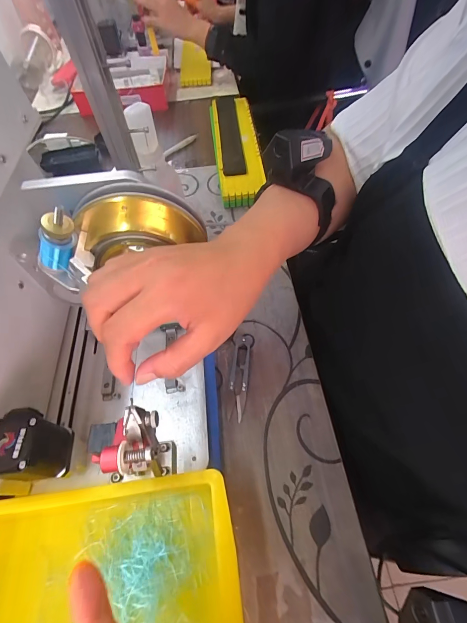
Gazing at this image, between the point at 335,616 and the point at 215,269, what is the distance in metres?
0.303

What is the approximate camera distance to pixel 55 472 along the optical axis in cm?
26.2

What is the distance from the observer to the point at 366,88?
2.319 ft

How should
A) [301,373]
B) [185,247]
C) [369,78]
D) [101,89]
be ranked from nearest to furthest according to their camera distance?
[185,247] < [101,89] < [301,373] < [369,78]

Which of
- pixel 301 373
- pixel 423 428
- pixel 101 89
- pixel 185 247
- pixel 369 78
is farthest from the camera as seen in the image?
pixel 369 78

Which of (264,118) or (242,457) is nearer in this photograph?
(242,457)

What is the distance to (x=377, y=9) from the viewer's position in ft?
2.062

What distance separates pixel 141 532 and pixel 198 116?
2.416 feet

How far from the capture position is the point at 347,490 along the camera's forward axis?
29.7 cm

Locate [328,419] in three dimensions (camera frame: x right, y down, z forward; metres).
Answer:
(0.107, 0.121, 0.337)

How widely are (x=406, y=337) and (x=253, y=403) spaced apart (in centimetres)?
17.4

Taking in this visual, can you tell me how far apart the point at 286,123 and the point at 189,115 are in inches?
13.10

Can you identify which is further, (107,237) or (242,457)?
(242,457)

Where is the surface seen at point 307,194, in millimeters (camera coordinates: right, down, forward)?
(69, -109, 281)

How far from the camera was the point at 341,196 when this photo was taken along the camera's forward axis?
0.321 metres

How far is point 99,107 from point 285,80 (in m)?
0.649

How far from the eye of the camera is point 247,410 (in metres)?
0.341

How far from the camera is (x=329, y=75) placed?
0.802m

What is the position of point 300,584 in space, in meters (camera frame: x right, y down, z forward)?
(0.059, 0.238, 0.261)

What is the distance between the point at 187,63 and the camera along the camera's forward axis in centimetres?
65.9

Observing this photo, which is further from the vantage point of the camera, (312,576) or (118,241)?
(312,576)

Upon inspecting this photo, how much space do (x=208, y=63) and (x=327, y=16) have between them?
0.301 m

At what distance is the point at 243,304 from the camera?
21.7 cm
